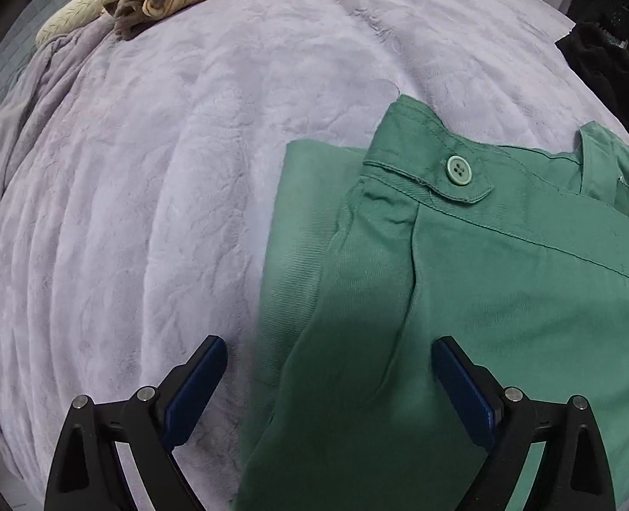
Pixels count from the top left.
Question: Farther one, the lilac bed cover seen at (153, 184) or the spot at (305, 383)?
Answer: lilac bed cover seen at (153, 184)

Question: Estimate how far the green jacket seen at (476, 292) lies from the lilac bed cover seen at (153, 184) in the physical scene. I need it in cm.
Answer: 19.8

Question: Is the gap between the camera and the green button seen at (457, 170) smaller than 5.8 cm?
Answer: No

Question: Camera-to-green jacket seen at (476, 292) range (cm)?
Answer: 11.1

Question: Report the depth value at the spot at (377, 46). I need it in cm.
Answer: 16.2

Question: Which of the spot at (265, 70) or the spot at (452, 203) is the shorter distance from the camera?
Answer: spot at (452, 203)

Question: Please give distance of the spot at (305, 383) from the green button seen at (457, 170). I need it in cm.
Answer: 12.7

